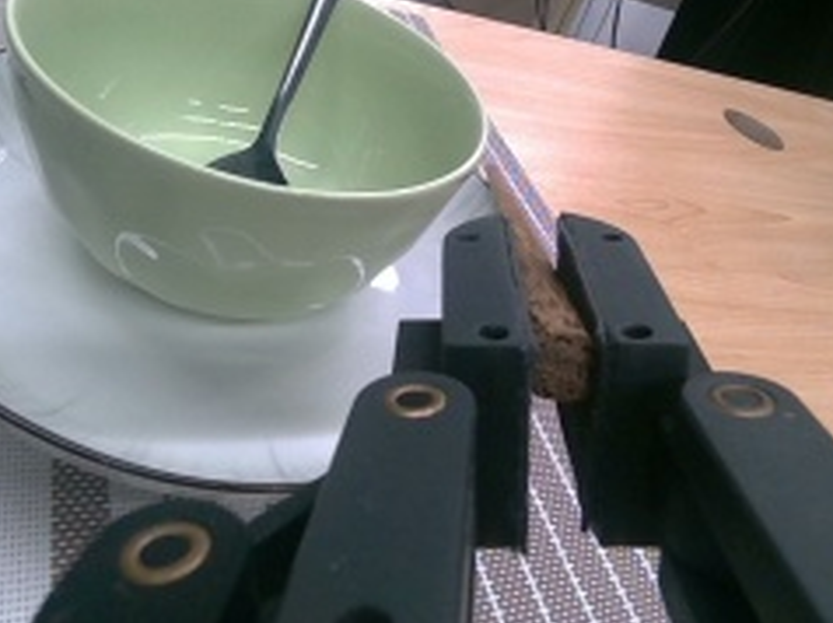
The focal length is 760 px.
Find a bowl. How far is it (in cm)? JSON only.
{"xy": [152, 26], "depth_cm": 22.2}
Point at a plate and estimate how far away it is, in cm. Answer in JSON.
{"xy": [183, 400], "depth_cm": 18.5}
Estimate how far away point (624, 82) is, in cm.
51.0
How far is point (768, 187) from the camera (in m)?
0.467
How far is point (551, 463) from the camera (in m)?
0.226
